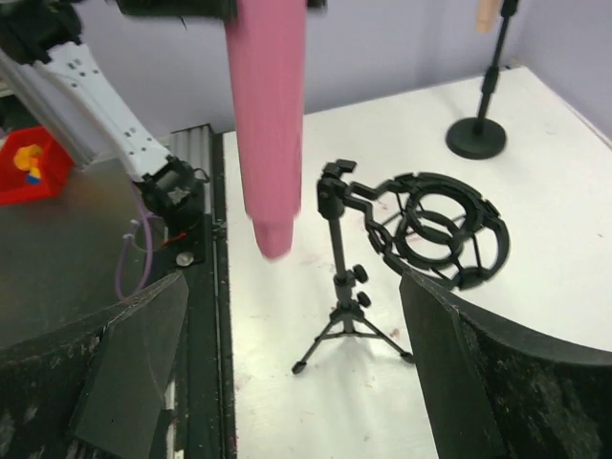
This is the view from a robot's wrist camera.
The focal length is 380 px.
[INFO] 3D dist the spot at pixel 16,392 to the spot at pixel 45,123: 906 millimetres
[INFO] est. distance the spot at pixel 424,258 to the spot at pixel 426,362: 160 millimetres
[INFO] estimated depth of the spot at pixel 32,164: 813 millimetres
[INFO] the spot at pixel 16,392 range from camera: 63 millimetres
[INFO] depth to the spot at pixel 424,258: 268 millimetres
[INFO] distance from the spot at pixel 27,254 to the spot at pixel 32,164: 224 millimetres
